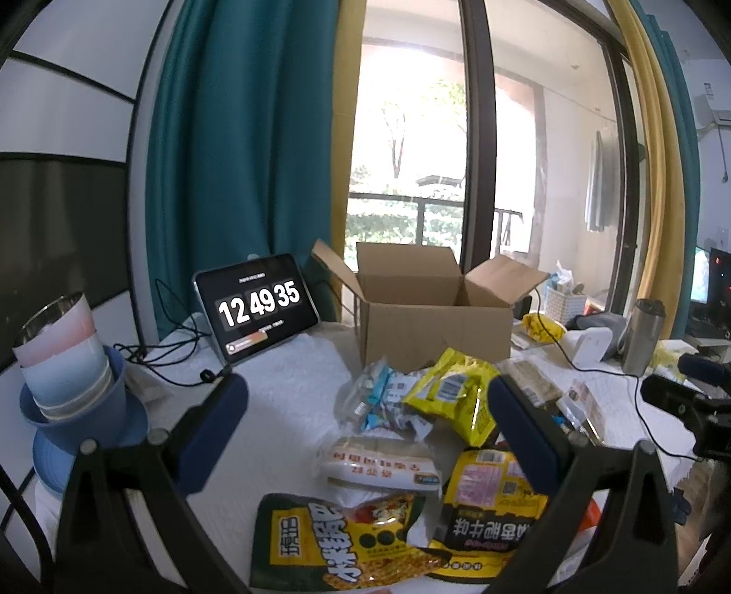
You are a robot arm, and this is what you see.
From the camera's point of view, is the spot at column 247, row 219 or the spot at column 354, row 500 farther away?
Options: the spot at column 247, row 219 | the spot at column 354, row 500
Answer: the spot at column 247, row 219
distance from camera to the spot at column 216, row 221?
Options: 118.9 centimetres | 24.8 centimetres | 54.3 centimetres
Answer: 54.3 centimetres
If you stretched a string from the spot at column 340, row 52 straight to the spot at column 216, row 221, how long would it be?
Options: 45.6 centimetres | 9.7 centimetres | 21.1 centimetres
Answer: 45.6 centimetres
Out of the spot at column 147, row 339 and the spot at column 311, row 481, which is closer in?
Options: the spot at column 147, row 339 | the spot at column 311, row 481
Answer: the spot at column 311, row 481
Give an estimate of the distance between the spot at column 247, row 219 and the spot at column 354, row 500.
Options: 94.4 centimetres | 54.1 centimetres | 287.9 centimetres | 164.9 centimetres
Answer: 54.1 centimetres
